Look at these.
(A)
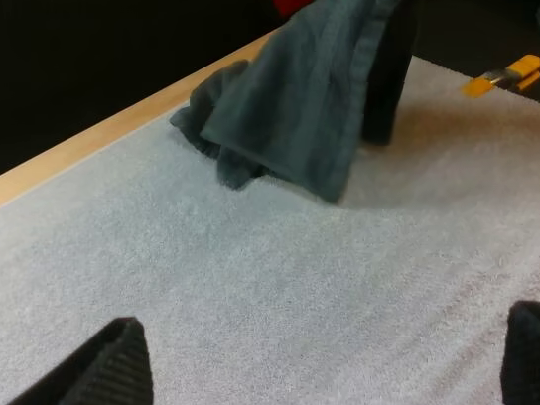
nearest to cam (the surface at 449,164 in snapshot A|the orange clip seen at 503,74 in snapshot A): The surface at 449,164 in snapshot A.
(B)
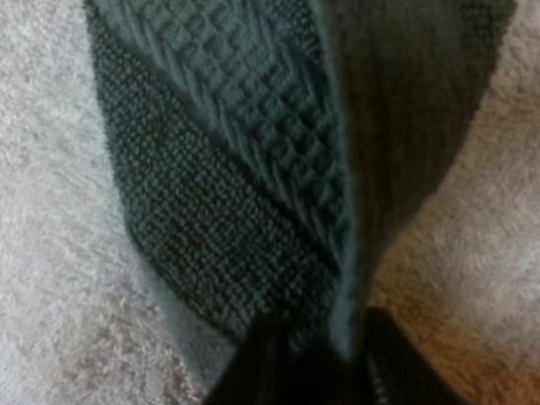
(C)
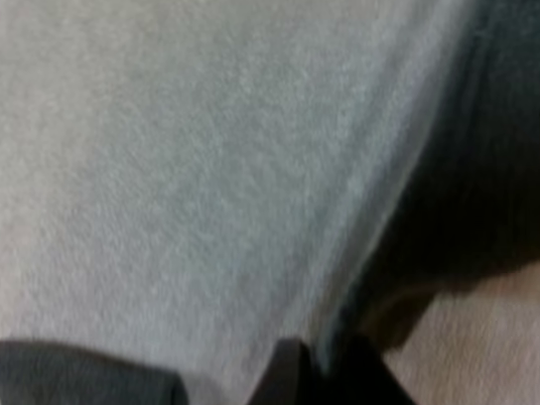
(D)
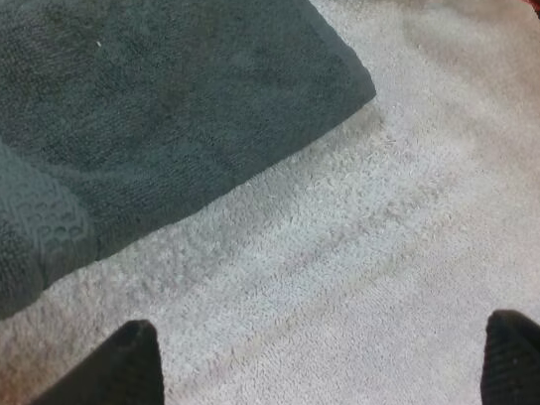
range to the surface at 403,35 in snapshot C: 349 mm.
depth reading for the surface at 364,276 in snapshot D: 353 mm.
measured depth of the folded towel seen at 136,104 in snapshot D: 299 mm.
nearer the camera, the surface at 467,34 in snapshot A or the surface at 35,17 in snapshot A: The surface at 35,17 in snapshot A.
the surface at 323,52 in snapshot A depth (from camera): 572 mm.
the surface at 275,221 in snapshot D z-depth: 329 mm.
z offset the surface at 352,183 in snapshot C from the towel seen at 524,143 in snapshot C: 140 mm.
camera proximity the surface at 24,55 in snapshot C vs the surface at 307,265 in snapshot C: The surface at 307,265 in snapshot C.
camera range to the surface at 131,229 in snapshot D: 274 mm.
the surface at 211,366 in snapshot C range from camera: 407 mm.
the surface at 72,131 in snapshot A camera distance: 848 mm.
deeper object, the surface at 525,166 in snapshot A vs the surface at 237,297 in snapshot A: The surface at 525,166 in snapshot A.
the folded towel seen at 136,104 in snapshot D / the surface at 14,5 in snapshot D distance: 69 mm.
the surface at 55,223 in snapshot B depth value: 158 mm.
